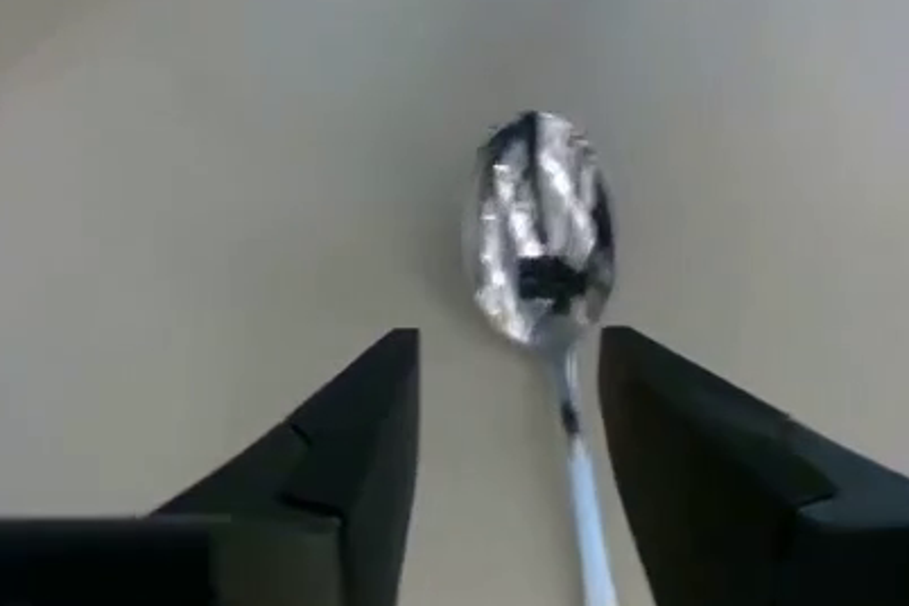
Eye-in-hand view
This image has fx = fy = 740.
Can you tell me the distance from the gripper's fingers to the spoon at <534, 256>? The spoon at <534, 256> is 0.057 meters away.
